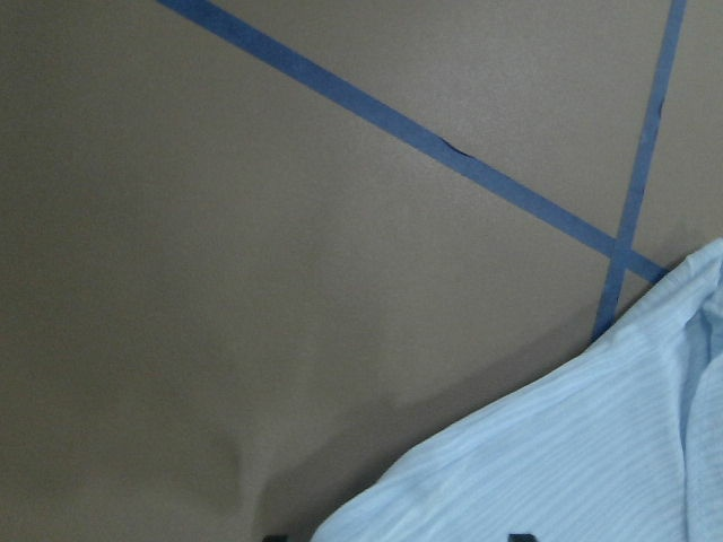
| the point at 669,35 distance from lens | 27 centimeters |
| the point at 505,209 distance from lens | 22 centimeters |
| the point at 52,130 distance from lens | 16 centimeters |
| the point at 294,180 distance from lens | 19 centimeters |
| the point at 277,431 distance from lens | 18 centimeters |
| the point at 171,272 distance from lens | 17 centimeters |
